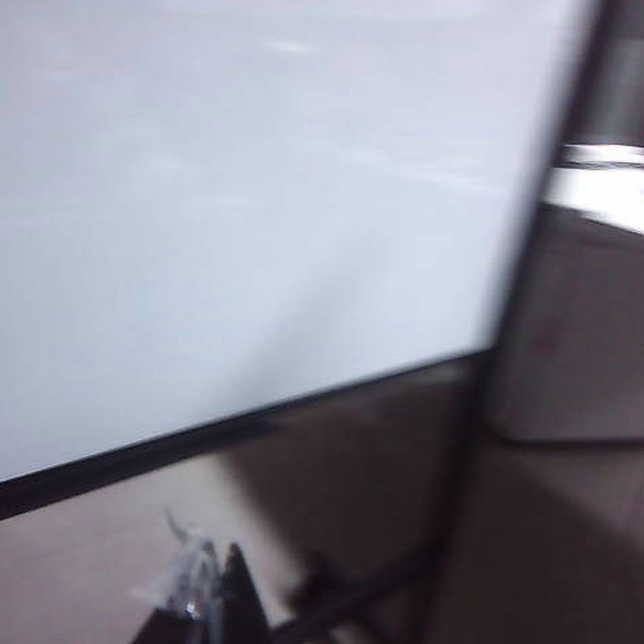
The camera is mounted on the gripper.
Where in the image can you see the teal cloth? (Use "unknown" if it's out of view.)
unknown

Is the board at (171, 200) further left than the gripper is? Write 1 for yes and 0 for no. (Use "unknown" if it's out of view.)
1

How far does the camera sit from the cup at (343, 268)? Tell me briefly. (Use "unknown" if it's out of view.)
unknown

